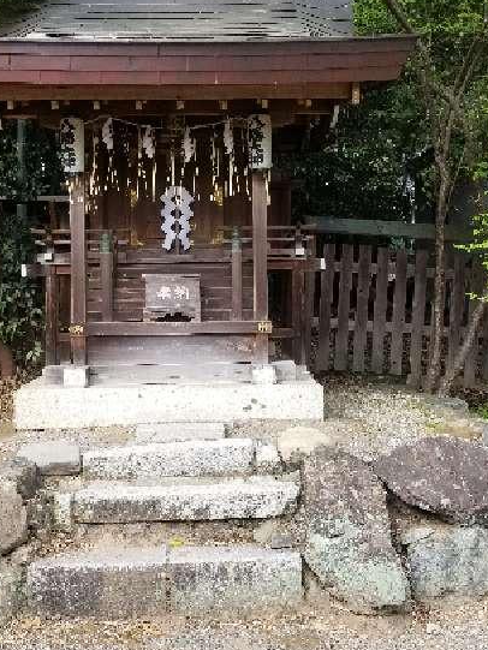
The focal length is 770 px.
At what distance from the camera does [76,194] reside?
615 centimetres

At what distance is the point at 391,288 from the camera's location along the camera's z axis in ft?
31.6

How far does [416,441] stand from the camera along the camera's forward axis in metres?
5.33

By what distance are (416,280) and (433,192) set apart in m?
1.92

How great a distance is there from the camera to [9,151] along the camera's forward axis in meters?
7.72

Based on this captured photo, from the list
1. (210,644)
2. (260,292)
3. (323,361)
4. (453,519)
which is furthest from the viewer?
(323,361)

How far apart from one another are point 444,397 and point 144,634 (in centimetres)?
398

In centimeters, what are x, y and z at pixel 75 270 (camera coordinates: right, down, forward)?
(-138, -44, 620)

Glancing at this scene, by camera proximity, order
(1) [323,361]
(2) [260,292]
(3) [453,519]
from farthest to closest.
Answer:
(1) [323,361] > (2) [260,292] > (3) [453,519]

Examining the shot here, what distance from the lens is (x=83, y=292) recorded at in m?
6.23

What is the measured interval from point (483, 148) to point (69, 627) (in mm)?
5549

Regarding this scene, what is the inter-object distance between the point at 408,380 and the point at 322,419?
7.03ft

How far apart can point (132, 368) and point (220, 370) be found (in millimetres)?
769

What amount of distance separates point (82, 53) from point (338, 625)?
398cm

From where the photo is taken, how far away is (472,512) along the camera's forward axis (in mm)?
4844

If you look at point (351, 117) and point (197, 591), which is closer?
point (197, 591)

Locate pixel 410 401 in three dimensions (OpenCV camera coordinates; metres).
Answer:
(1.49, 0.69, 7.00)

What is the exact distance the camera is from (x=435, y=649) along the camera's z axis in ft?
13.6

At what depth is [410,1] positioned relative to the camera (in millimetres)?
7261

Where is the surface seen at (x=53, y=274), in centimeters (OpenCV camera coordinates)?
(-160, -42, 635)

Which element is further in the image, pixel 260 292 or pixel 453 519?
pixel 260 292

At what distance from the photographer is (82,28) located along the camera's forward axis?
6005 mm

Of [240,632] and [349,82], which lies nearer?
[240,632]
